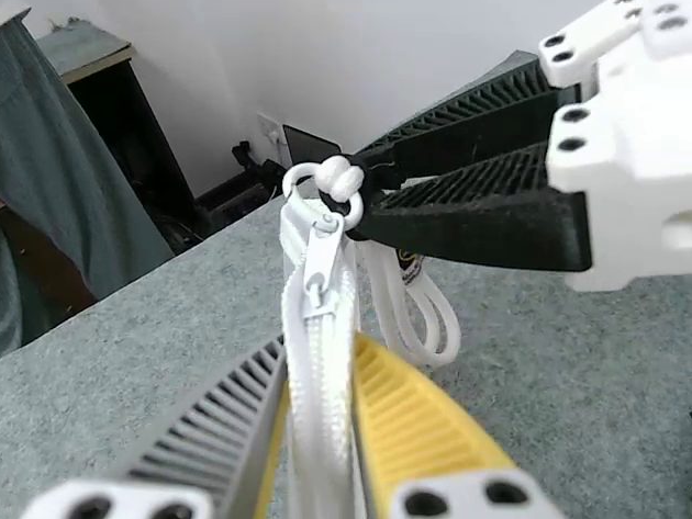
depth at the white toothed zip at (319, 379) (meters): 0.115
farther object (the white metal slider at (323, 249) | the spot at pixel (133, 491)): white metal slider at (323, 249)
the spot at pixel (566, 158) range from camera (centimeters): 12.7
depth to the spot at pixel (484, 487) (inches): 3.0
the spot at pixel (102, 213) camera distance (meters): 0.899
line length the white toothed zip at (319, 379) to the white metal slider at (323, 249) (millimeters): 38
